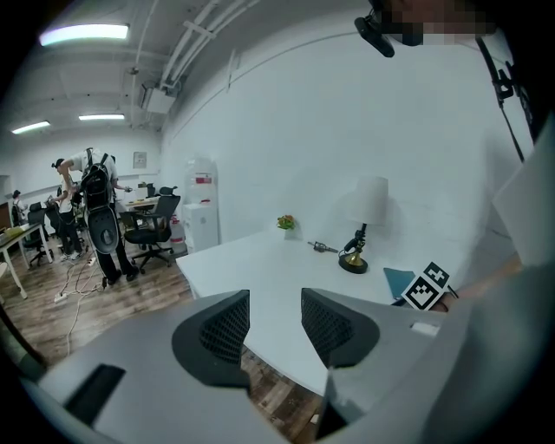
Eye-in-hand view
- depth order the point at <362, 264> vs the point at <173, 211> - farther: the point at <173, 211>
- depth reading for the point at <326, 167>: 62.1 centimeters
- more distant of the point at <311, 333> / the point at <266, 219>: the point at <266, 219>
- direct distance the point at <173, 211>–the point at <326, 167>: 201.6 centimeters
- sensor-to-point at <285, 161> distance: 75.0 centimeters
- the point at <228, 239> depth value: 125.9 centimeters
